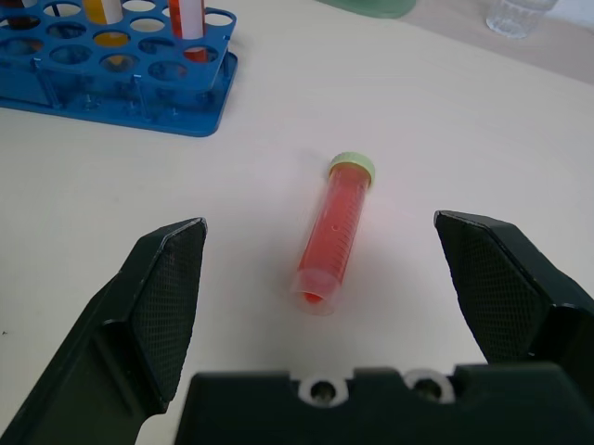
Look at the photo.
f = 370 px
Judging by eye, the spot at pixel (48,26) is 0.279 meters from the camera.
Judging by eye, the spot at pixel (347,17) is 0.467 meters from the camera.
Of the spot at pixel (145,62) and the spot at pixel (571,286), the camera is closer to the spot at pixel (571,286).
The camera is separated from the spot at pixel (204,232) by 0.104 meters.
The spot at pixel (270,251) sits 0.236 meters from the camera.
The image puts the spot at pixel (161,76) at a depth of 0.269 meters.
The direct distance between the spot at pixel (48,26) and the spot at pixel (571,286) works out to 0.359 meters.
